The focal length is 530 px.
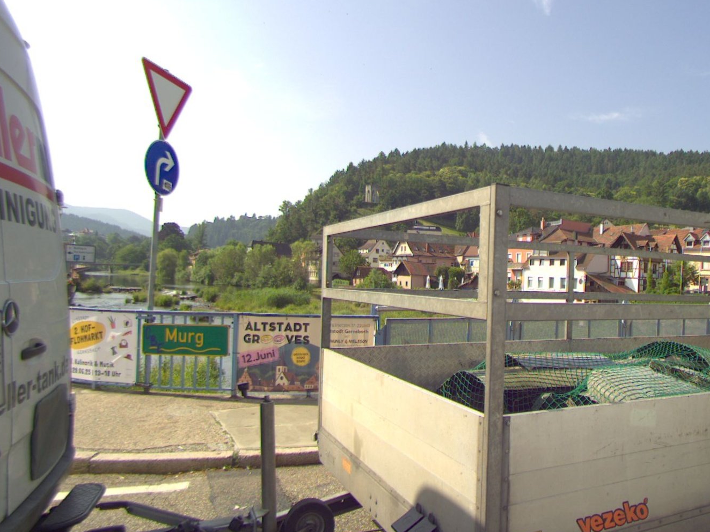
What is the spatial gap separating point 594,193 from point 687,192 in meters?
0.53

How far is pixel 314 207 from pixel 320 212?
6 cm

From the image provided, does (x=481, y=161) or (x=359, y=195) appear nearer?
(x=481, y=161)

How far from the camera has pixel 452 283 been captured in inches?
69.0

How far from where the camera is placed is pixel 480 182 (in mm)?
1580

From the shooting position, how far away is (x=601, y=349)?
3.56 meters

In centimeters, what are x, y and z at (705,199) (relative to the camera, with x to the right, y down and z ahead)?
(150, -28, 211)

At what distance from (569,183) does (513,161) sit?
1.10 feet

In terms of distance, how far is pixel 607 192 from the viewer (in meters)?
1.89

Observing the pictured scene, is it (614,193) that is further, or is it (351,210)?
(351,210)

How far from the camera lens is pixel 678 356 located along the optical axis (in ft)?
11.7

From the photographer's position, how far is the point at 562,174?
6.02ft

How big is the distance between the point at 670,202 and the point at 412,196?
1.06 meters

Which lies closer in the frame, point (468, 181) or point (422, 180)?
point (468, 181)

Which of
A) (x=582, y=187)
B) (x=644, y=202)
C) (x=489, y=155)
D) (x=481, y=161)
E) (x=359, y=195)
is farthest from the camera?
(x=359, y=195)

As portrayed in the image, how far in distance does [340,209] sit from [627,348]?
7.46 feet

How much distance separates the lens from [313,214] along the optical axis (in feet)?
10.8

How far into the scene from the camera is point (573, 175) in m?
1.84

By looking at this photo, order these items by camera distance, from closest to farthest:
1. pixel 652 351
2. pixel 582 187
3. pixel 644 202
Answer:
pixel 582 187
pixel 644 202
pixel 652 351

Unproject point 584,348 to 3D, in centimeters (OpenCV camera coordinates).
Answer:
(160, 56, 353)

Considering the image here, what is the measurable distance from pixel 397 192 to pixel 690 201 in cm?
124

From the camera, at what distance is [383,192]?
7.77 ft

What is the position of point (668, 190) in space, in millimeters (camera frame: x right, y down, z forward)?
(1266, -299, 2007)
